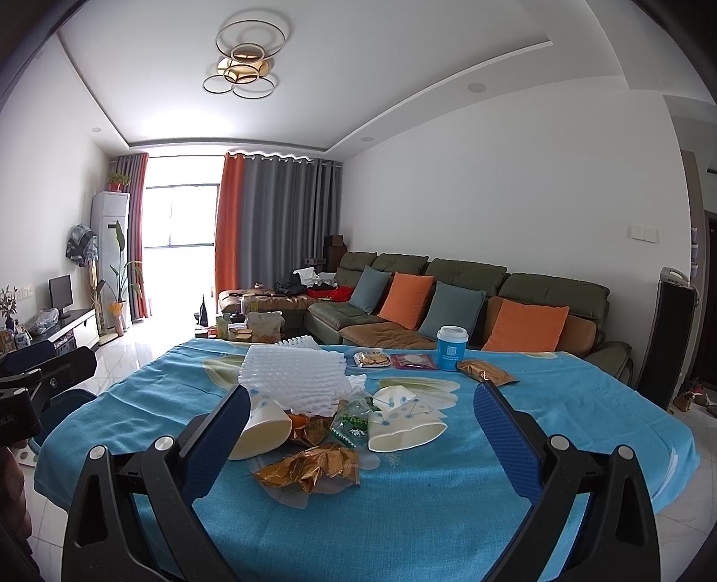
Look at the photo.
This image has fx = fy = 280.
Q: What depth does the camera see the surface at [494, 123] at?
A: Close to 1.72 metres.
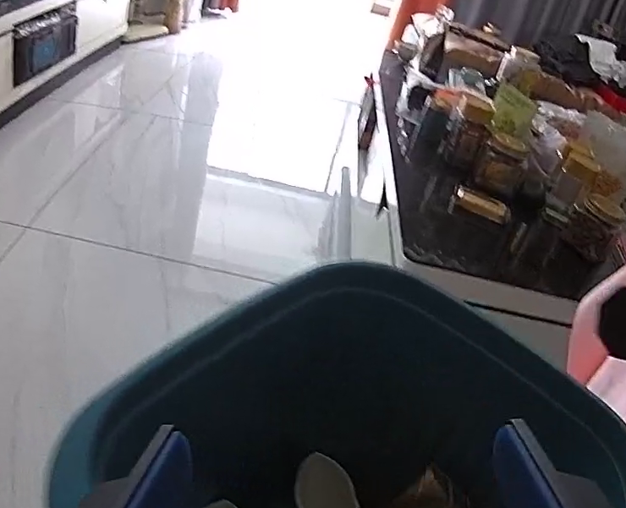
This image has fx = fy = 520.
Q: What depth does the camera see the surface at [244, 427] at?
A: Close to 0.22 metres.
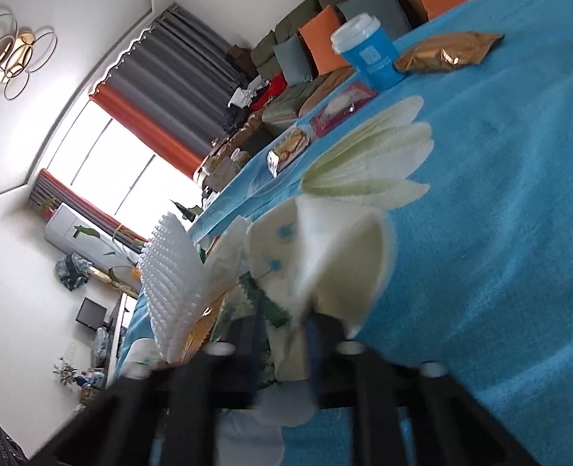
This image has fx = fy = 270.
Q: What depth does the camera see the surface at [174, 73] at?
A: Close to 3.16 metres.
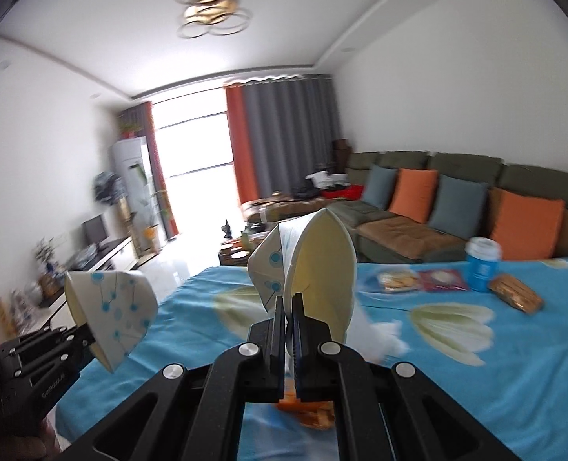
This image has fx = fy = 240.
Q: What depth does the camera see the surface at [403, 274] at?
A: Close to 0.36 metres.
